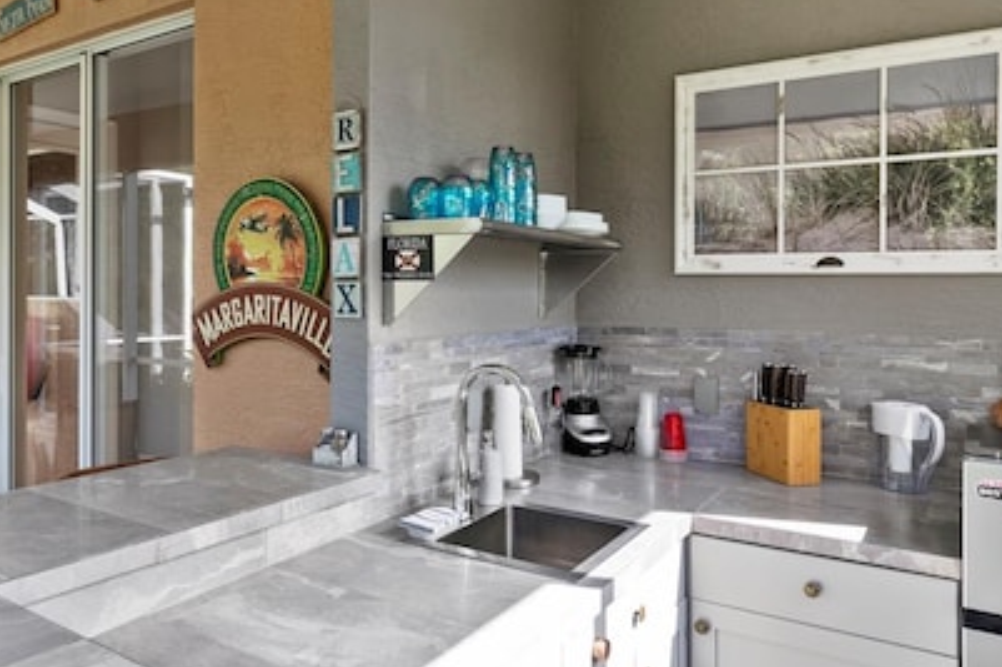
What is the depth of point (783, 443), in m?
2.363
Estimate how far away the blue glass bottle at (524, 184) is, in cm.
215.0
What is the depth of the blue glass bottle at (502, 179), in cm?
209.8
